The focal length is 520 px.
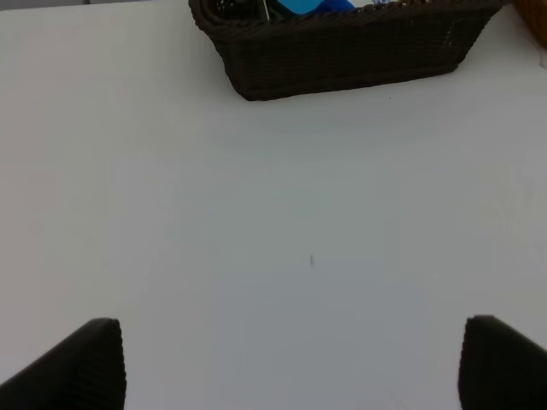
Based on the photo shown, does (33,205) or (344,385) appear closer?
(344,385)

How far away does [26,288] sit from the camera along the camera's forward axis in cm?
41.7

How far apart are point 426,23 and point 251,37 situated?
16.1cm

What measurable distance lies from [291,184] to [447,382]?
209 millimetres

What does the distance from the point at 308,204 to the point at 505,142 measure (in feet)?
0.675

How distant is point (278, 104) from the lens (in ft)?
1.761

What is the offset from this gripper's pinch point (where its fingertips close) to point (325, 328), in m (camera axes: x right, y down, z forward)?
(0.032, 0.061, 0.269)

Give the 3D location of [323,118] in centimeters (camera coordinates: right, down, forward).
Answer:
(4.6, -9.1, 52.5)

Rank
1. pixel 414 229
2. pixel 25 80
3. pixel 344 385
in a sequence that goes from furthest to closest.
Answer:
pixel 25 80, pixel 414 229, pixel 344 385

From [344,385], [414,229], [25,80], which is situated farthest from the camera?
[25,80]

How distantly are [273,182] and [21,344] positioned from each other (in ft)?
0.792

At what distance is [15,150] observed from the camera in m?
0.503

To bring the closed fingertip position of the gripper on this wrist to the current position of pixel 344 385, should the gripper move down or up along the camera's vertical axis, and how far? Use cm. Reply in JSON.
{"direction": "down", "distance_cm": 9.5}

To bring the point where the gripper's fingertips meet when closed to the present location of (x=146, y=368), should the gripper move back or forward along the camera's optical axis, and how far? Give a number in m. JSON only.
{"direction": "forward", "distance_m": 0.254}

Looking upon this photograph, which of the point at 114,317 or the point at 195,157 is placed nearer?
the point at 114,317

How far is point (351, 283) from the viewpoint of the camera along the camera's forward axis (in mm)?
415

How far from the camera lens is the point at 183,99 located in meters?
0.542

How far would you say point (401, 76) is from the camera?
54.1 cm

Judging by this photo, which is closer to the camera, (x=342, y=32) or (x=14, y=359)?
(x=14, y=359)

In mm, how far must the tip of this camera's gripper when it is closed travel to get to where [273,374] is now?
265

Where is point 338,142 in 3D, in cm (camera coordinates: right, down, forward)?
(5.8, -6.5, 50.6)

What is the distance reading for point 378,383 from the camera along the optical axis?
1.211 feet

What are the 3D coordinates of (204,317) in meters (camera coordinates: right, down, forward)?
(-0.057, 0.084, 0.400)

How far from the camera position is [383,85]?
0.551 m

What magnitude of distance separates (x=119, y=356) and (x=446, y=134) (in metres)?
0.452

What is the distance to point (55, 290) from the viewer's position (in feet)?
1.362

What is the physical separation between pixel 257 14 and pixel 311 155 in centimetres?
20.5
